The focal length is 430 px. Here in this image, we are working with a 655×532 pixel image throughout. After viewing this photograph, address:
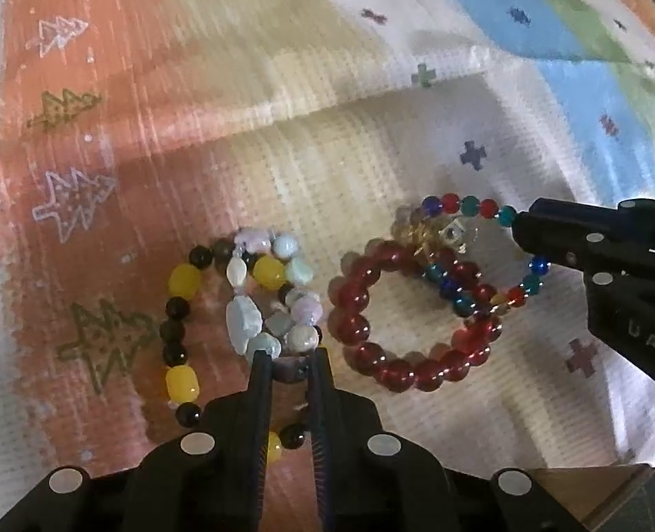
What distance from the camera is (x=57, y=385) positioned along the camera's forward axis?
0.134 metres

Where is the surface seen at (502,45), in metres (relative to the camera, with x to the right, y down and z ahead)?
(0.125, -0.151, 0.250)

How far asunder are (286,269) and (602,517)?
14.7 centimetres

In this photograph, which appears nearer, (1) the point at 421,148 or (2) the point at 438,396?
(2) the point at 438,396

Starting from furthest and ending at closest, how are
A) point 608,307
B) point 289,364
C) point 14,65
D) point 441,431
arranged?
point 14,65
point 441,431
point 289,364
point 608,307

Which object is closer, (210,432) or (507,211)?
(210,432)

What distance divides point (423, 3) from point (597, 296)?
0.239 meters

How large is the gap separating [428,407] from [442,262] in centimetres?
6.3

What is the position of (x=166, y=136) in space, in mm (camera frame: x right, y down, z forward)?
(-74, -61, 181)

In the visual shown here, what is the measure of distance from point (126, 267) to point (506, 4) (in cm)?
33.5

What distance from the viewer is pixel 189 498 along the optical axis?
65 millimetres

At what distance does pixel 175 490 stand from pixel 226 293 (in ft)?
0.348

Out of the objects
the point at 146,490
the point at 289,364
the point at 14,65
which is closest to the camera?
the point at 146,490

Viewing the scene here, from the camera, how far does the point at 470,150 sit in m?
0.207

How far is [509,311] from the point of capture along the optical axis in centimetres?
18.1

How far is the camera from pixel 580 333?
0.179 m

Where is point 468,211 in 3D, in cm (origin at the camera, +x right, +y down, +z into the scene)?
(6.6, -2.5, 18.9)

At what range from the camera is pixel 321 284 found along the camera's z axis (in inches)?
6.81

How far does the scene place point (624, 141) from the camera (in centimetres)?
24.5

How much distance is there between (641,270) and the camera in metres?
0.106

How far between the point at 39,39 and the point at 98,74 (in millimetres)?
65

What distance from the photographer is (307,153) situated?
0.190m

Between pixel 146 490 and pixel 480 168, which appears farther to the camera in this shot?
pixel 480 168
